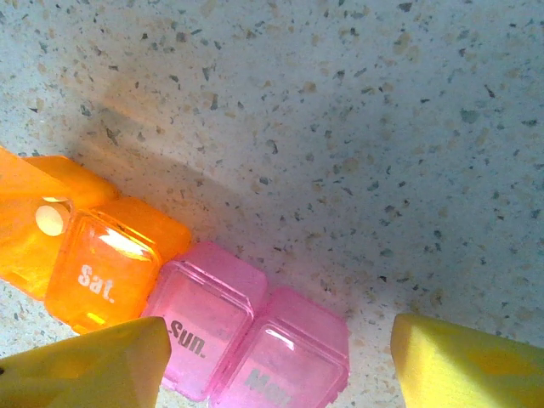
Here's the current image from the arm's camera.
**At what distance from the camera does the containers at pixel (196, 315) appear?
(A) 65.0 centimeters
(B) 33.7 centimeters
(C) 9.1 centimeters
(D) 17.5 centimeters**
C

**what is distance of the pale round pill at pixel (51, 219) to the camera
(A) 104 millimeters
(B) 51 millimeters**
A

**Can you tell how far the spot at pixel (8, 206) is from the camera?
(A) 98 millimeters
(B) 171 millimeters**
A

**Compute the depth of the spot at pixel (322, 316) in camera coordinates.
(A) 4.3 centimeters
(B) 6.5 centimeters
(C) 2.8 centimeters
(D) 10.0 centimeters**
D

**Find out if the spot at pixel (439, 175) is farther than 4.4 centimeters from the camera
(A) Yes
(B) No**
A

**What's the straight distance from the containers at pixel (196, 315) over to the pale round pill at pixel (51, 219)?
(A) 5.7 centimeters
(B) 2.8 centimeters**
A

